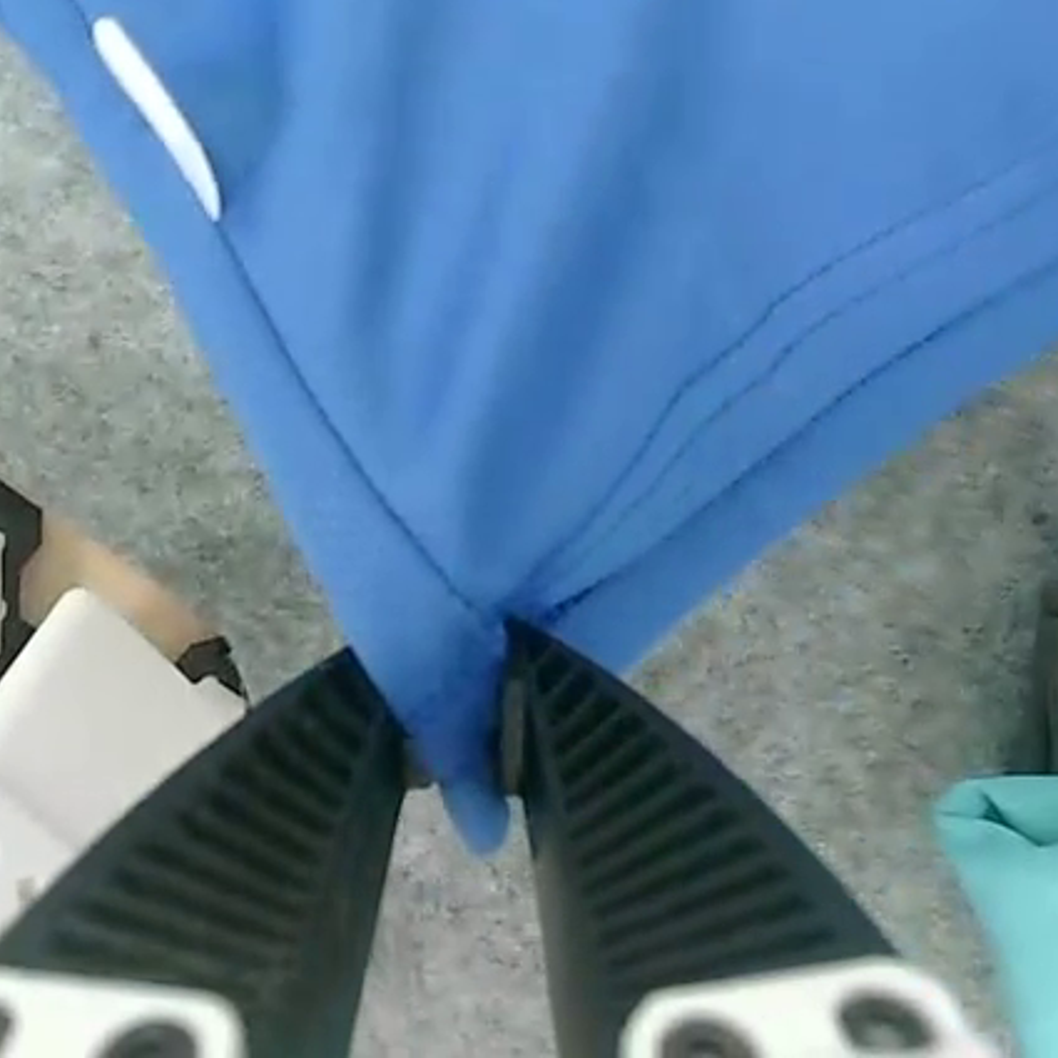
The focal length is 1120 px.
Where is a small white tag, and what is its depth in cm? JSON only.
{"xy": [133, 73], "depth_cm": 14.6}
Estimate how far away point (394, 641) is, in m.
0.132
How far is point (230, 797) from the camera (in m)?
0.099
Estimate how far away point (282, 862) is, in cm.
9.3
